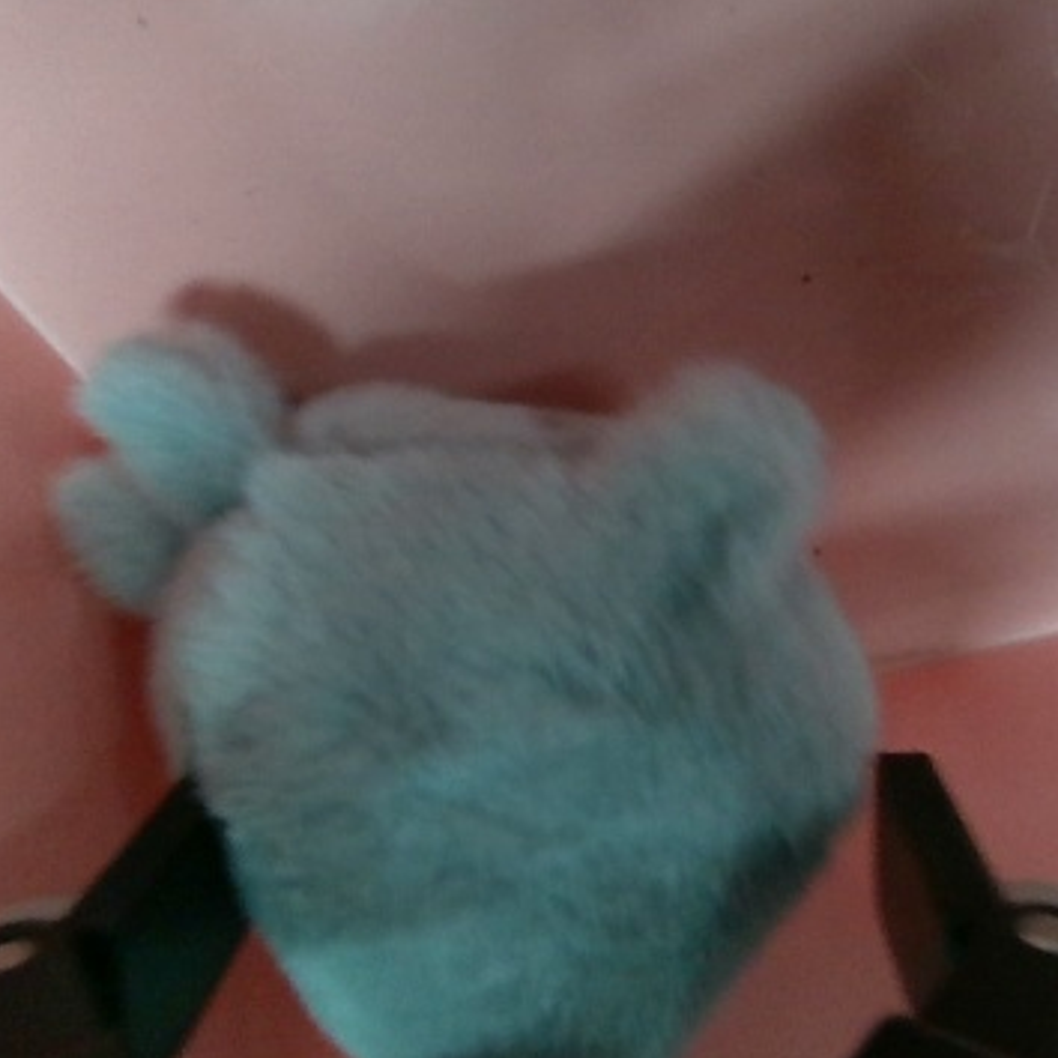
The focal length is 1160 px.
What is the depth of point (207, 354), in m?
0.158
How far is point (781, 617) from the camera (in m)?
0.136
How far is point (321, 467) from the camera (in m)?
0.144
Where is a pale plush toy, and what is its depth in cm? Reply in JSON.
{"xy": [518, 688], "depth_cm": 13.1}
